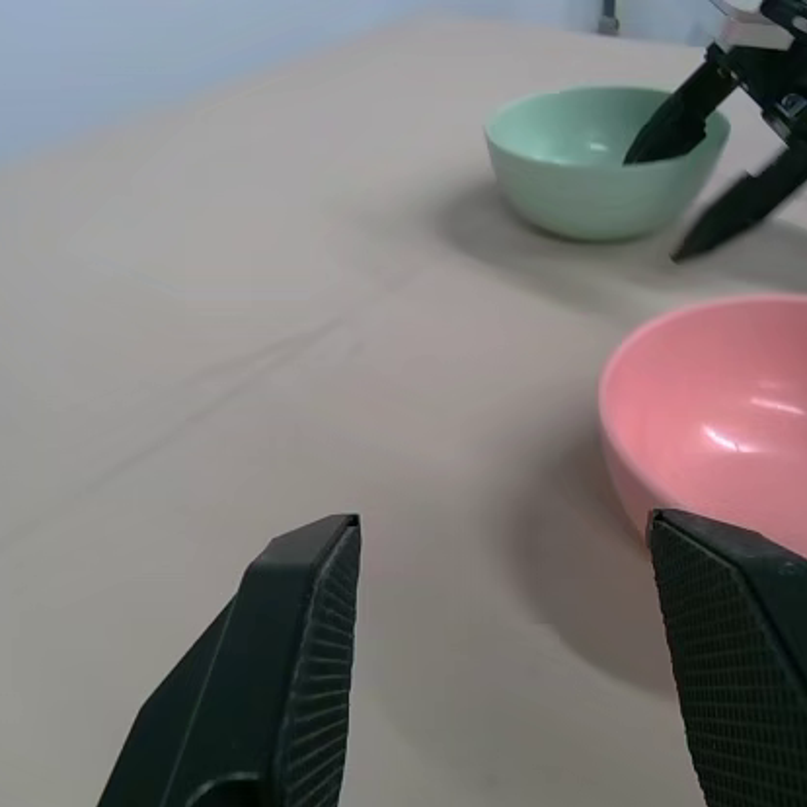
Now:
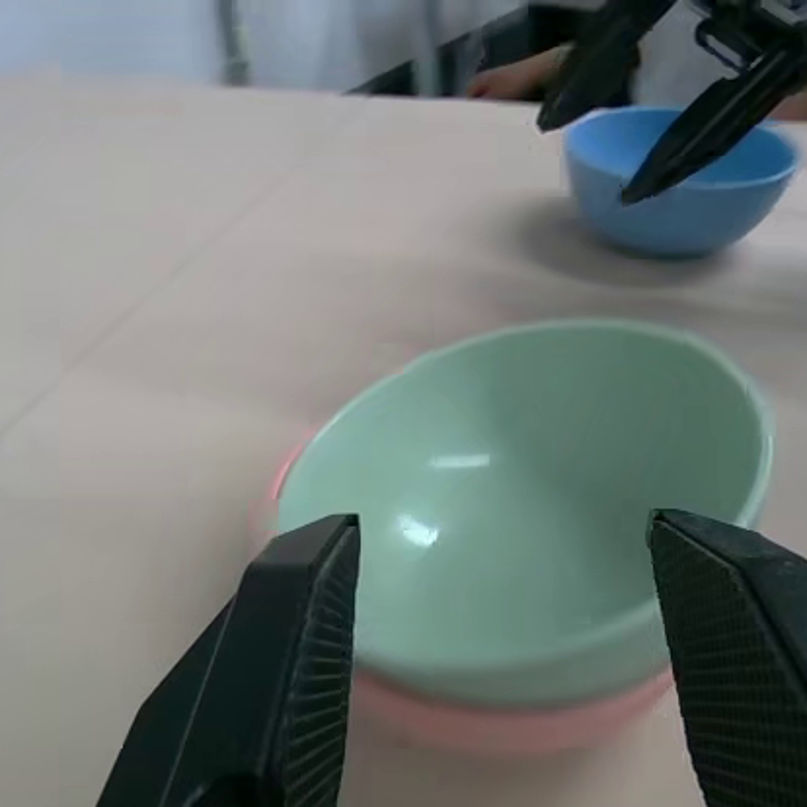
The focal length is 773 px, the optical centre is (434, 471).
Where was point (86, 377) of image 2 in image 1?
[444, 269]
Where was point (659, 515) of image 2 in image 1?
on the gripper
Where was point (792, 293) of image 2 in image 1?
out of view
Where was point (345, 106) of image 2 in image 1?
hidden
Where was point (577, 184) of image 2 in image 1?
out of view
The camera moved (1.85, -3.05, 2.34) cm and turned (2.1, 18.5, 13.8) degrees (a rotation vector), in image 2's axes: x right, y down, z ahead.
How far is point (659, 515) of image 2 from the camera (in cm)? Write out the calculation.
In image 1: it moves with the camera, so can't triangulate
Estimated depth ~ 9.8 cm
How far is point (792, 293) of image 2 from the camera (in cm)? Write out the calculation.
In image 1: out of view, so can't triangulate
Estimated depth ~ 39.6 cm
